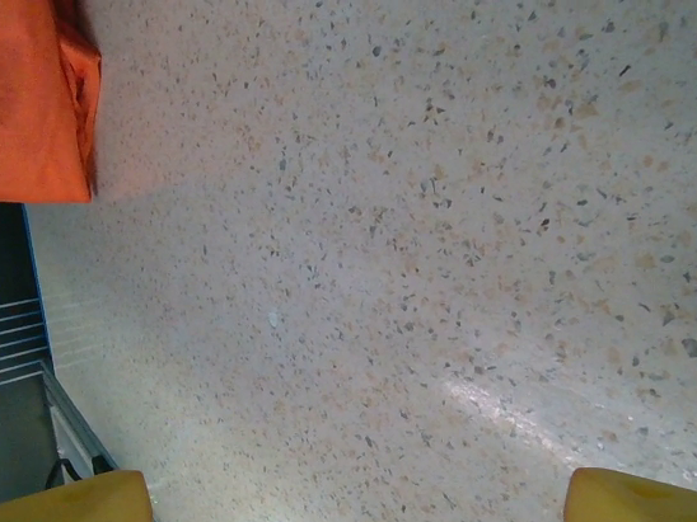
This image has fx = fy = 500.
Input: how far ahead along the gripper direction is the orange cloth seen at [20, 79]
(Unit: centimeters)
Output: 26.6
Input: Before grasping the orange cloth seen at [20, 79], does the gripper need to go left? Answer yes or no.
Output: Yes.
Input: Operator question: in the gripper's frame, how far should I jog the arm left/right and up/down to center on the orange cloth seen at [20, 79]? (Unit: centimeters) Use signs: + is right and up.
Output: -20.5, 6.6
